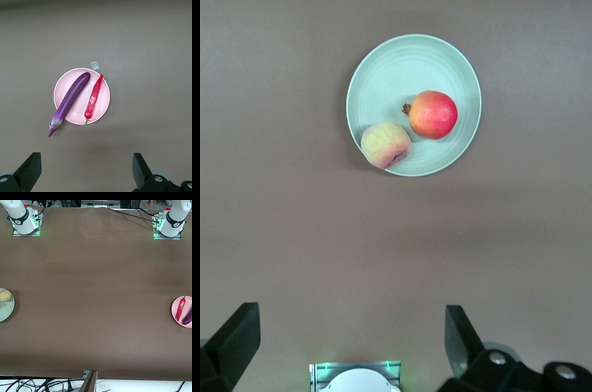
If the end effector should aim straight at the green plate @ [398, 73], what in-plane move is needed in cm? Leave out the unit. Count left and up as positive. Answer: -5.2, 22.1
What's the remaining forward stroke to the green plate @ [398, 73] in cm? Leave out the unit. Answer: 38.5
